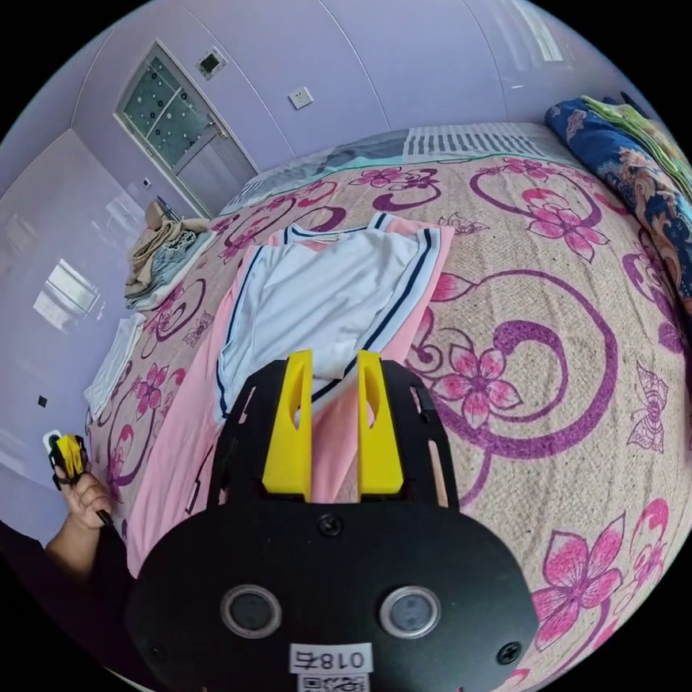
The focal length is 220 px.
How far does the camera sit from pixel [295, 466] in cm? 6 centimeters
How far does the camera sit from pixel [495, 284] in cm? 21 centimeters
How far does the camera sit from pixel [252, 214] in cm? 66 centimeters
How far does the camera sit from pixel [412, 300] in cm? 22 centimeters
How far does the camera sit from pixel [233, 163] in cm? 111 centimeters
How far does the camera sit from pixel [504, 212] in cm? 26 centimeters
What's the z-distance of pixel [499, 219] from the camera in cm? 25 centimeters
